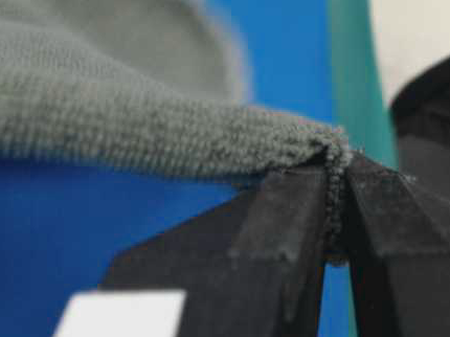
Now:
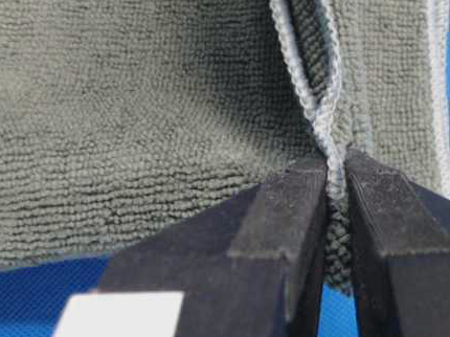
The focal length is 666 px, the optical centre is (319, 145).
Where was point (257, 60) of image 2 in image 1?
out of view
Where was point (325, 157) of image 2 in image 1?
moved
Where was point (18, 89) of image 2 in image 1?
out of view
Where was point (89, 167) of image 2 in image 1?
out of view
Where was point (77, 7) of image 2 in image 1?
out of view
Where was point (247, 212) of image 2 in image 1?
on the gripper
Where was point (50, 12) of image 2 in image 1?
out of view
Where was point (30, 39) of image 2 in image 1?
out of view
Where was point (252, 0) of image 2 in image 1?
out of view
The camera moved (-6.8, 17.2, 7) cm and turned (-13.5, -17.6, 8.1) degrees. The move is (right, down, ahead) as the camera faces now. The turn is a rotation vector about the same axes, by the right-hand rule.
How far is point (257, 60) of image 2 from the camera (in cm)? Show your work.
In image 1: out of view, so can't triangulate
Estimated depth ≈ 17.2 cm
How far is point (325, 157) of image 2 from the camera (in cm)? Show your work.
In image 1: it moved, so can't triangulate
Estimated depth ≈ 14.2 cm
